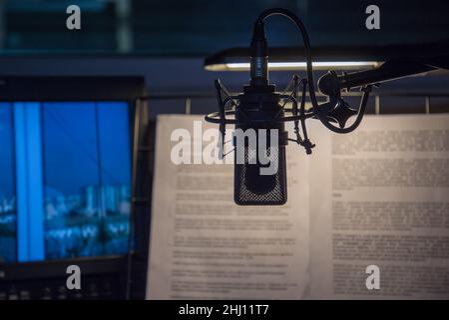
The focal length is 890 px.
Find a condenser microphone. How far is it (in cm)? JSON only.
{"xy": [259, 135], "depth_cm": 86.9}
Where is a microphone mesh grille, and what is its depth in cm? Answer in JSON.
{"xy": [260, 183], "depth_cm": 89.1}
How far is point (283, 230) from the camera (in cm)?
121.1
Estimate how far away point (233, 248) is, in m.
1.211
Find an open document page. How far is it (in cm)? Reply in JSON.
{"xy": [223, 227], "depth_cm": 121.5}
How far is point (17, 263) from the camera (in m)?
1.235
